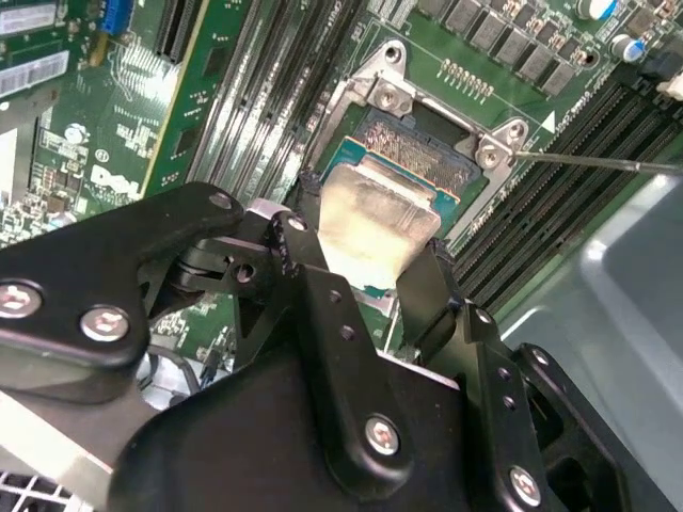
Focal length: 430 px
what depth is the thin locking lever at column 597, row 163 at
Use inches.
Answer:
5.0 inches
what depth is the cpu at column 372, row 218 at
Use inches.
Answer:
5.7 inches
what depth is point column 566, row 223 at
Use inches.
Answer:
7.2 inches
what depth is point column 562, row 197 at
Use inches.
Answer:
6.9 inches
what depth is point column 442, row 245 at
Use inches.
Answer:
6.0 inches
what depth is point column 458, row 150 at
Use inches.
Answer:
6.4 inches
